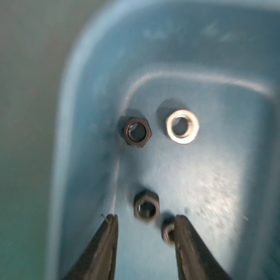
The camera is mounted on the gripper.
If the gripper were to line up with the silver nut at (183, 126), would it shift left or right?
Right.
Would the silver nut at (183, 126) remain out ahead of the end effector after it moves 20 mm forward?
Yes.
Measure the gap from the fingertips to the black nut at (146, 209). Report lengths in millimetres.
Approx. 34 mm.
